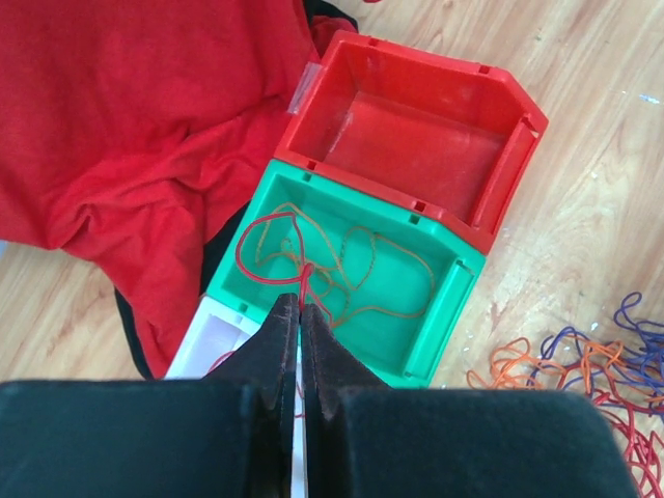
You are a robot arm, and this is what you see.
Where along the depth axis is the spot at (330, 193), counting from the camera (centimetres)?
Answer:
Roughly 34.0 centimetres from the viewpoint.
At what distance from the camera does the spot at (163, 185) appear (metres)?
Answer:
Estimated at 0.390 metres.
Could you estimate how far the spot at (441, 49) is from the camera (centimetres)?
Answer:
Around 42.8 centimetres.
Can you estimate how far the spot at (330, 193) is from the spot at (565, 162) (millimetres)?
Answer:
Around 203 millimetres.
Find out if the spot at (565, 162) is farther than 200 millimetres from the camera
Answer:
yes
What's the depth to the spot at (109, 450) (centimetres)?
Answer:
About 3.0 centimetres.
